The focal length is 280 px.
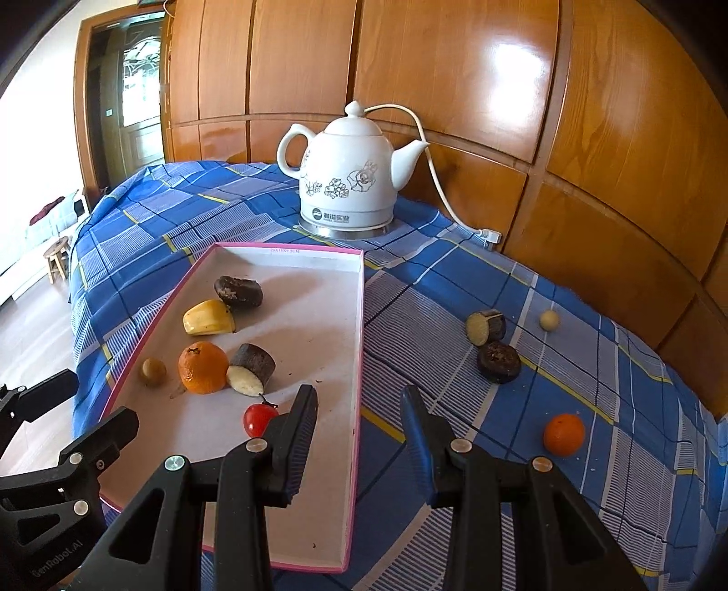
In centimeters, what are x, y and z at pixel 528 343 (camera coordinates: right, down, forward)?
(19.4, 3.0, 27.8)

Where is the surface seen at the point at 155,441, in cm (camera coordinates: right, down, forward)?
(-15.4, 9.4, 15.5)

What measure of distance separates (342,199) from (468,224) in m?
0.25

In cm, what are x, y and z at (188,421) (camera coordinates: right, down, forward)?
(-13.0, 7.9, 17.4)

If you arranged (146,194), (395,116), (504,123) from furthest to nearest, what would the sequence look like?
(146,194), (395,116), (504,123)

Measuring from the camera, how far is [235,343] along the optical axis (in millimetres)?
234

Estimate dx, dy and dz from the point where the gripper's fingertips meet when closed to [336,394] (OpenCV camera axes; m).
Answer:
(-0.018, 0.023, 0.080)

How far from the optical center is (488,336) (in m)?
0.25

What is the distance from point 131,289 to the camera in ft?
0.82

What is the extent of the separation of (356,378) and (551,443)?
17.6 cm

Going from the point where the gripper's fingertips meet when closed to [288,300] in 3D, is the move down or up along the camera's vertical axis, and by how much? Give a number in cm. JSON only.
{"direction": "up", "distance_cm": 5.4}

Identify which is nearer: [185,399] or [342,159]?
[185,399]

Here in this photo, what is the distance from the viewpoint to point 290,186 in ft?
1.75

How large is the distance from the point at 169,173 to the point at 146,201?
0.18 meters

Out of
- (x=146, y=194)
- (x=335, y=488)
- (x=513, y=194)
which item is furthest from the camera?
(x=146, y=194)

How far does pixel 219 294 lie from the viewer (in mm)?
237

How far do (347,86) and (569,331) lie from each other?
1.960ft

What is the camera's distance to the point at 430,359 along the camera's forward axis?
0.25 meters

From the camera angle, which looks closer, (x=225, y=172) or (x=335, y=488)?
(x=335, y=488)

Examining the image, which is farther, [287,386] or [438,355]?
[438,355]

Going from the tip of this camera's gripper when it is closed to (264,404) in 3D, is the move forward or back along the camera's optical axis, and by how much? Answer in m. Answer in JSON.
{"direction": "forward", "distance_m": 0.047}

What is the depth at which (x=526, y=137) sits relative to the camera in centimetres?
31.0

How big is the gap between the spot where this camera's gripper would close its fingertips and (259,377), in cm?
8.8

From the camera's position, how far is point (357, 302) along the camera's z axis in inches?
10.60

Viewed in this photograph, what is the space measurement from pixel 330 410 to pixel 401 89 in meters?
0.53

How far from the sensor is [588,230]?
320mm

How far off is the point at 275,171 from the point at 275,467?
2.400ft
